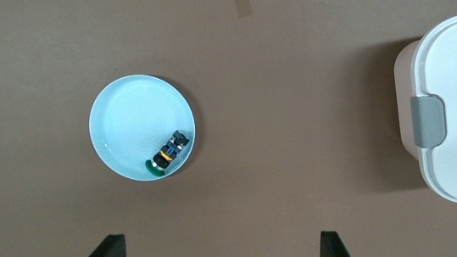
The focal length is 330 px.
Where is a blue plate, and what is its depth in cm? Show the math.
Position in the image: (129, 122)
Endpoints: (104, 89), (181, 167)
Apparent size = √((181 − 104)² + (167 − 89)²) = 110 px
True size ≈ 18.7 cm
Depth = focal length × true size ÷ apparent size = 330 × 18.7 ÷ 110 = 56.1 cm
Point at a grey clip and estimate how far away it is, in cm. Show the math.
Position in the image: (429, 122)
Endpoints: (426, 96), (431, 148)
Apparent size = √((431 − 426)² + (148 − 96)²) = 52 px
True size ≈ 6.5 cm
Depth = focal length × true size ÷ apparent size = 330 × 6.5 ÷ 52 = 41.2 cm
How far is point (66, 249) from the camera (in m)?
0.624
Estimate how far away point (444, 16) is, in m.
0.523
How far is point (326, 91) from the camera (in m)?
0.551
